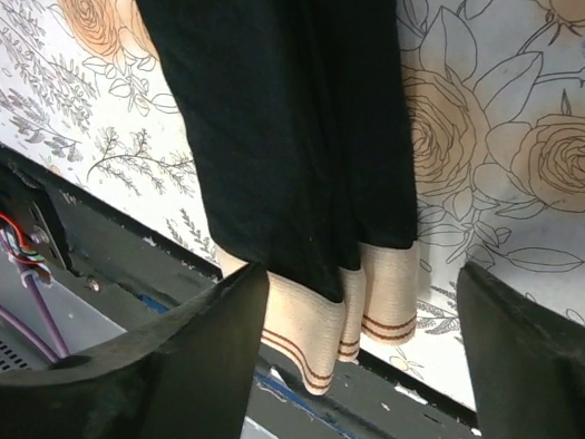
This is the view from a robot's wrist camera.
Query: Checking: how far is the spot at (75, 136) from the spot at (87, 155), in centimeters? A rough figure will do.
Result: About 1 cm.
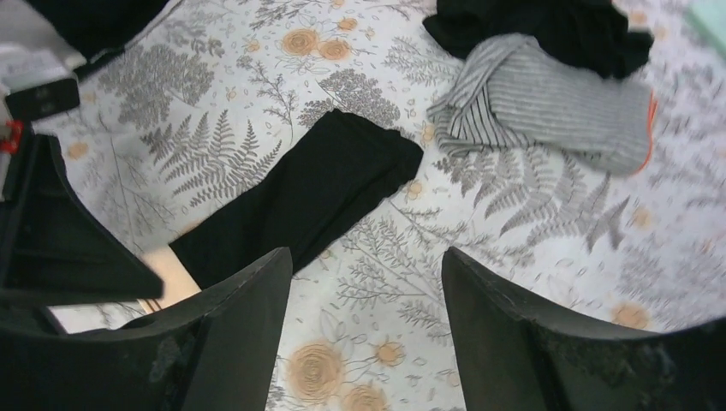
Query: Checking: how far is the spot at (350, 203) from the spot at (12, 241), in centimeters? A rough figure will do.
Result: About 21 cm.
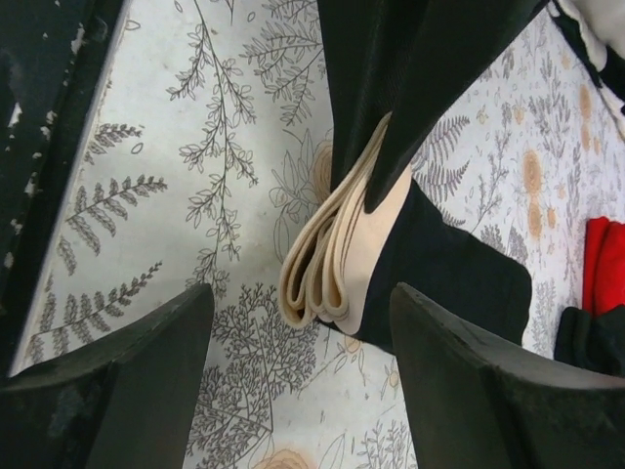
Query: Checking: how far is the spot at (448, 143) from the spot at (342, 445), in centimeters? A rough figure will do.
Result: About 19 cm.
